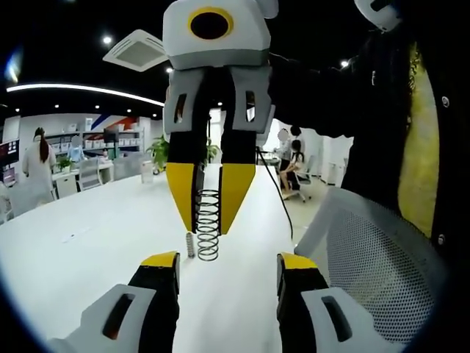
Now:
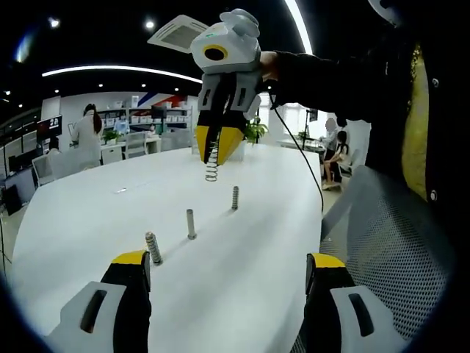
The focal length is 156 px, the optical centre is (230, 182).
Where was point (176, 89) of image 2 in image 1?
[129, 110]
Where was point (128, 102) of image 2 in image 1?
[82, 125]
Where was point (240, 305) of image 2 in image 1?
out of view
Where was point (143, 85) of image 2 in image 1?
[97, 107]
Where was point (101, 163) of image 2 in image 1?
[56, 195]
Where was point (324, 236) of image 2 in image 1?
hidden
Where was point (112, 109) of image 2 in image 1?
[67, 132]
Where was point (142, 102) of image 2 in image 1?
[95, 125]
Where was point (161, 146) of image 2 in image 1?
[114, 173]
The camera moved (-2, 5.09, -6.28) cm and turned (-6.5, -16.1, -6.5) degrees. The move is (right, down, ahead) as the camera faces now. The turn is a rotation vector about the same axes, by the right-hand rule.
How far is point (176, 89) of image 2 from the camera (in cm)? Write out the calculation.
In image 1: (129, 110)
Lens distortion: too large to triangulate
Depth by eye ≈ 524.9 cm
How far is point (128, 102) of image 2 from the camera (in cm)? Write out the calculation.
In image 1: (82, 125)
Lens distortion: too large to triangulate
Depth by eye ≈ 406.7 cm
